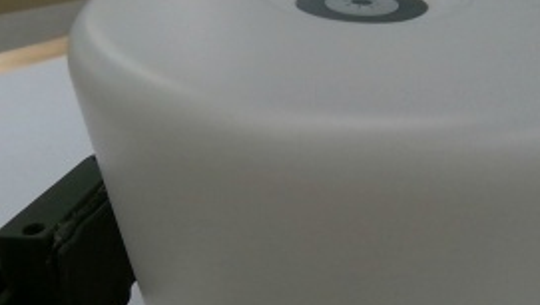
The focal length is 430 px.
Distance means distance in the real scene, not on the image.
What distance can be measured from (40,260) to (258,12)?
5.1 centimetres

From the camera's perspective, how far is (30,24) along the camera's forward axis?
1.463m

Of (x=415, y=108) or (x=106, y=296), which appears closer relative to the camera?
(x=415, y=108)

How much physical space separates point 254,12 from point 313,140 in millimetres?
29

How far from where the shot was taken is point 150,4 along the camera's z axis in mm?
67

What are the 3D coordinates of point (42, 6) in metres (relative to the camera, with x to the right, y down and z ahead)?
(-0.746, -0.480, 1.462)

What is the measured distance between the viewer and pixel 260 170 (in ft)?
0.155

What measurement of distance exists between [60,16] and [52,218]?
1.663 meters

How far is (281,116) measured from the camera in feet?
0.153

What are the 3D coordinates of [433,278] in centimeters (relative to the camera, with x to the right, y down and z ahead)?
(2.0, 1.5, 5.1)

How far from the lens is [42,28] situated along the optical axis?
4.907 feet

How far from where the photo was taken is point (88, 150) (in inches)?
10.77

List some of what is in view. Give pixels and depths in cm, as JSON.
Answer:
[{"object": "container", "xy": [389, 186], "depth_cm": 4.5}]

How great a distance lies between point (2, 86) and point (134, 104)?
33.9cm

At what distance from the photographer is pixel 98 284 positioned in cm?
7.9

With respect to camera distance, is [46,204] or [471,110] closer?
[471,110]

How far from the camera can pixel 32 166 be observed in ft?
0.853
